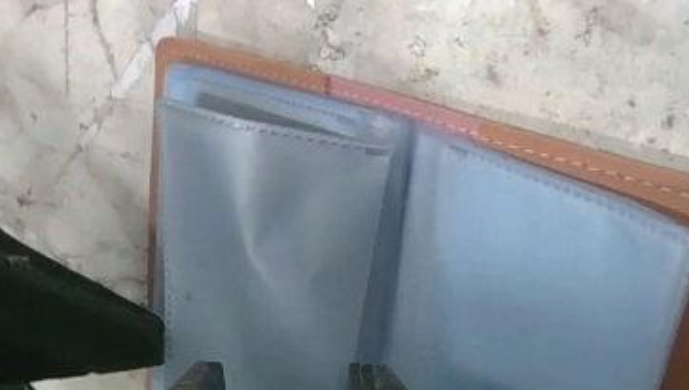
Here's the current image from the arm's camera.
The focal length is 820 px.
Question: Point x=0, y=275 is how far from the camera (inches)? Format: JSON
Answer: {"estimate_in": 6.9}

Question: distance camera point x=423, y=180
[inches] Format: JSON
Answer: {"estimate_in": 6.0}

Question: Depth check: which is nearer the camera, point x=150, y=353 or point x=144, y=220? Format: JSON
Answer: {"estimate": "point x=150, y=353"}

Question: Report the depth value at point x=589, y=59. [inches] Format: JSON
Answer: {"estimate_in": 5.4}

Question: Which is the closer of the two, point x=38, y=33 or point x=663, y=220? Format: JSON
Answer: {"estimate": "point x=663, y=220"}

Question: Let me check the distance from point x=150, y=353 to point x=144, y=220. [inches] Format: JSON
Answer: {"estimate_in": 2.7}

